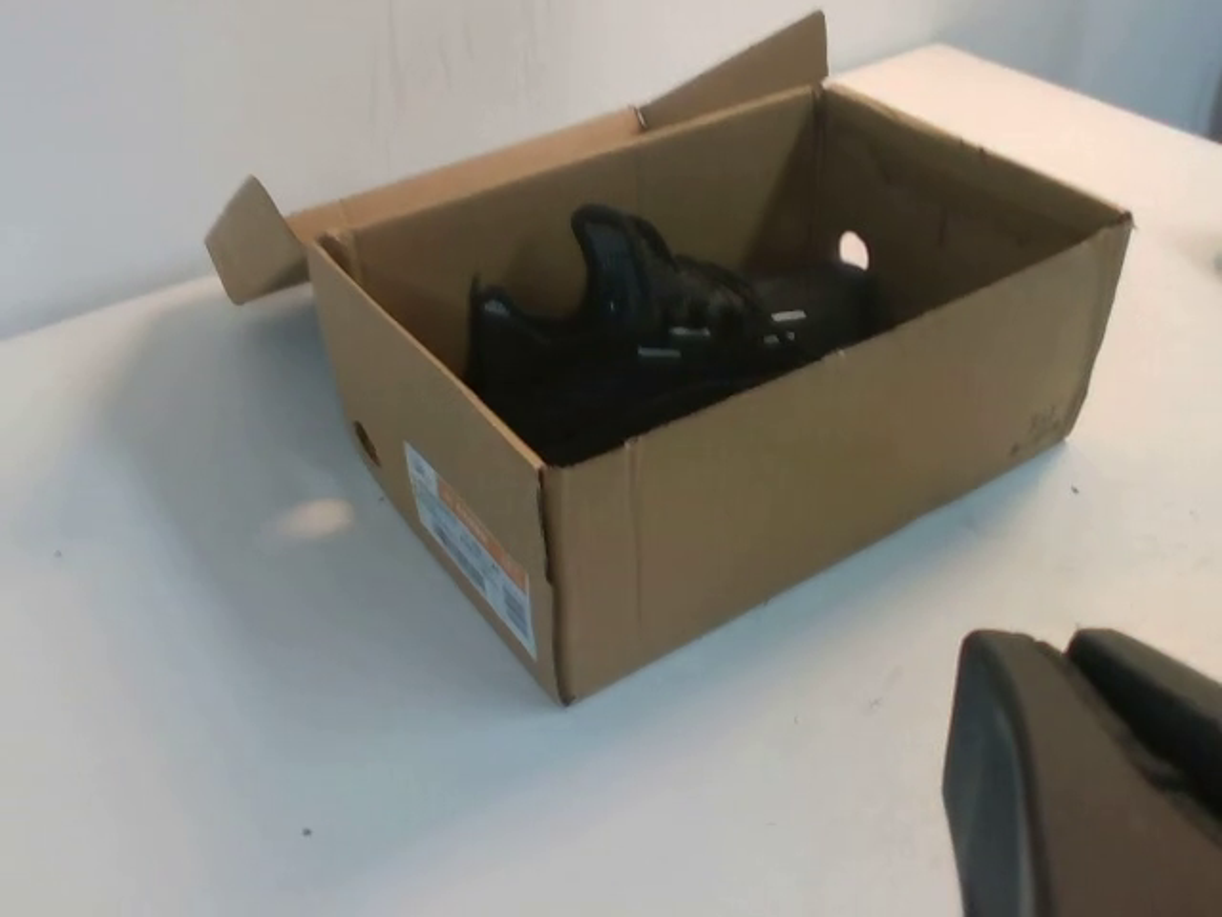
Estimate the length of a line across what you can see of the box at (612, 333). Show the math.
Real size ~ 32.8 cm
Edge pixels: (368, 464), (968, 143)
Size in pixels = sqrt((968 - 368)**2 + (464 - 143)**2) = 680 px
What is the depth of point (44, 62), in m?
0.618
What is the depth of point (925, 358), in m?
0.450
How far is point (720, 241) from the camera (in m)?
0.640
